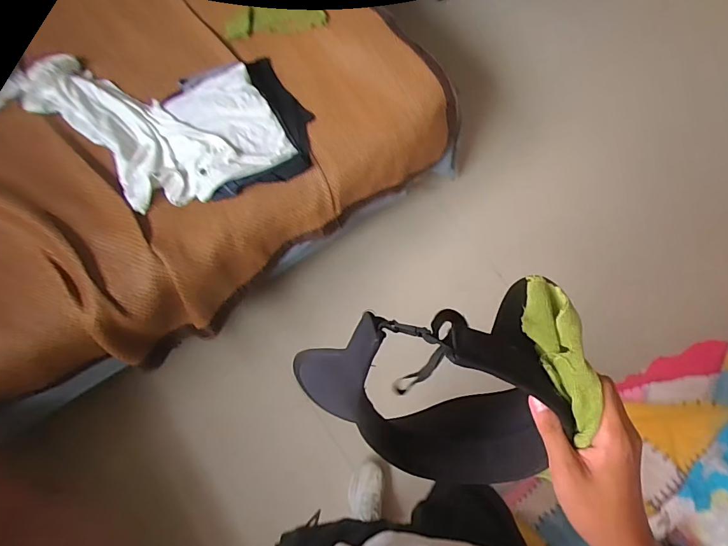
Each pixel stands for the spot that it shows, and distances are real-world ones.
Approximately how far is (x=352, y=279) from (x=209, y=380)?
0.555 meters

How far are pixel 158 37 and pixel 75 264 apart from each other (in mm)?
662

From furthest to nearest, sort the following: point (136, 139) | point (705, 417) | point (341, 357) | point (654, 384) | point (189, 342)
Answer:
point (189, 342) → point (136, 139) → point (654, 384) → point (705, 417) → point (341, 357)

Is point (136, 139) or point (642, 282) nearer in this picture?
point (136, 139)

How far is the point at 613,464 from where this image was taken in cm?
30.2

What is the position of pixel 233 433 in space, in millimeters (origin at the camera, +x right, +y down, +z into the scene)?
(-430, 535, 1460)

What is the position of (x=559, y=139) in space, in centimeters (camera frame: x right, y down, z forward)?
(94.4, -64.3, 198.9)

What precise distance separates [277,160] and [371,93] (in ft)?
1.071

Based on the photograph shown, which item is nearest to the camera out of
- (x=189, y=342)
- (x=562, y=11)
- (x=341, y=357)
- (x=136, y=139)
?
(x=341, y=357)

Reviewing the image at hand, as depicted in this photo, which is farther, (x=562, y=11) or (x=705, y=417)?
(x=562, y=11)

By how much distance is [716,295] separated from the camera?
1907 mm

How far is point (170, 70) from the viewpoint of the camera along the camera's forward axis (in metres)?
1.161

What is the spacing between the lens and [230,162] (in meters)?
1.049

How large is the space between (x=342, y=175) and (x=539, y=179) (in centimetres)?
119.6

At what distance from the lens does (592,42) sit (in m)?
1.844

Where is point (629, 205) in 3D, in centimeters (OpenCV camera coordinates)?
(130.5, -33.2, 199.6)

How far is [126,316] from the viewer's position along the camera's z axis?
3.203 feet

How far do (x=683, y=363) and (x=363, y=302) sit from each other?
0.968 m

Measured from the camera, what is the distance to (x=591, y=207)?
1.994 meters

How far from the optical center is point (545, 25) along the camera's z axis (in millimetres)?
1864

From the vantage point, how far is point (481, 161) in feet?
5.930

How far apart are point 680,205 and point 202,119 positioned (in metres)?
2.112

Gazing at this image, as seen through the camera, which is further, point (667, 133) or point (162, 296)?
point (667, 133)
